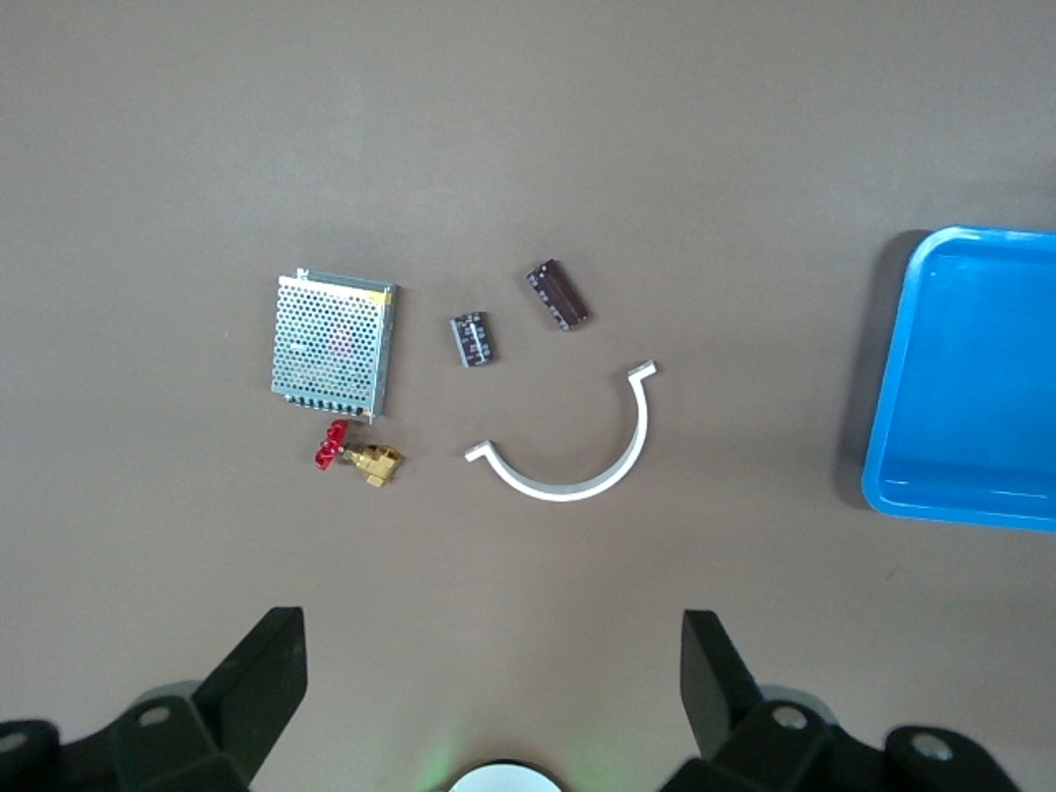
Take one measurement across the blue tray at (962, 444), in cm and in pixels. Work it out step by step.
Actual size ≈ 26.5 cm
Opposite edges: (959, 228), (959, 520)
Apparent size = 520 - 228 = 292 px
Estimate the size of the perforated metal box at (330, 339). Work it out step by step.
Actual size ≈ 12.5 cm
Opposite edges: (323, 409), (338, 276)
Apparent size = √((338 - 323)² + (409 - 276)²) = 134 px
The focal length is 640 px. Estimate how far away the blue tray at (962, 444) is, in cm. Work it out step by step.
Depth = focal length · actual size / apparent size = 640 · 26.5 / 292 = 58.1 cm
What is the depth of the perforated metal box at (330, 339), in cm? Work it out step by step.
Depth = focal length · actual size / apparent size = 640 · 12.5 / 134 = 59.7 cm
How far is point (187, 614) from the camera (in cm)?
69.9
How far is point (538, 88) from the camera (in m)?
0.561
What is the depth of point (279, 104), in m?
0.576
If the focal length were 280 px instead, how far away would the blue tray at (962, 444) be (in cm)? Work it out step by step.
Depth = focal length · actual size / apparent size = 280 · 26.5 / 292 = 25.4 cm
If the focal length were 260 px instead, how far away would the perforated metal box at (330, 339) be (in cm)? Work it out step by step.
Depth = focal length · actual size / apparent size = 260 · 12.5 / 134 = 24.3 cm
